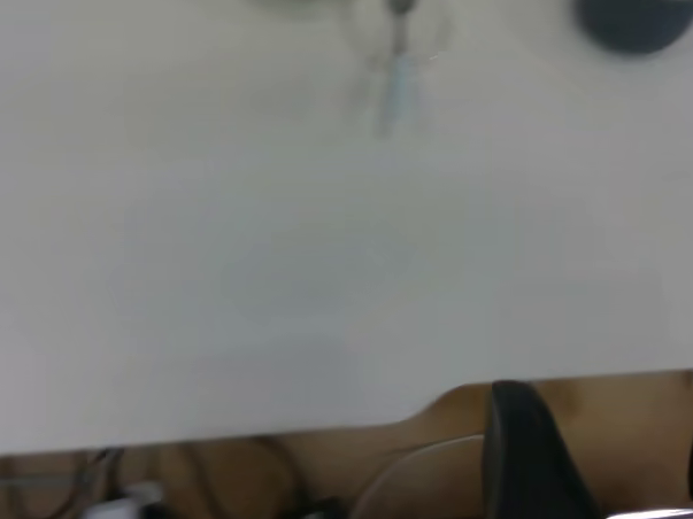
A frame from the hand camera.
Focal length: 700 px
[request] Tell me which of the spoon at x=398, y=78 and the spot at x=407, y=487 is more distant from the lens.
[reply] spot at x=407, y=487
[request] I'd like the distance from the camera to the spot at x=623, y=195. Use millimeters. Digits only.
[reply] 543
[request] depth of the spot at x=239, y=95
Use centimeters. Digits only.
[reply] 54.7
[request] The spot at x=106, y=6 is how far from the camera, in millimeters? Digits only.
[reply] 556
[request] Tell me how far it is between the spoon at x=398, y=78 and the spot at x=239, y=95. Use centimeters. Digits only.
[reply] 12.4
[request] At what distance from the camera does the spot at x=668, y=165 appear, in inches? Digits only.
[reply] 21.7
